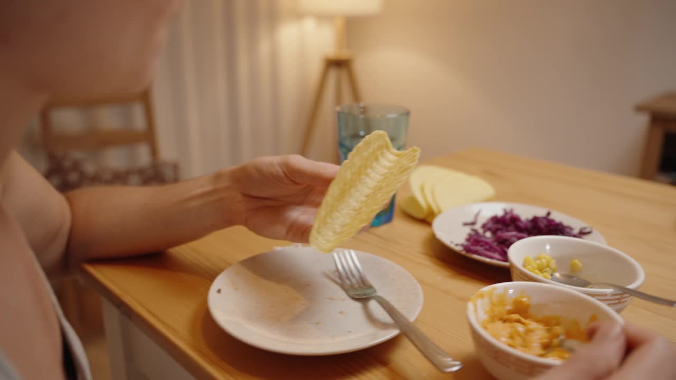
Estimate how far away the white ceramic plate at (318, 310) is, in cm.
74.2
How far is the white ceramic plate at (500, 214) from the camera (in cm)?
104.2
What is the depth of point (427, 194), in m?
1.205
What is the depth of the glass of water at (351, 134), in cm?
105.8
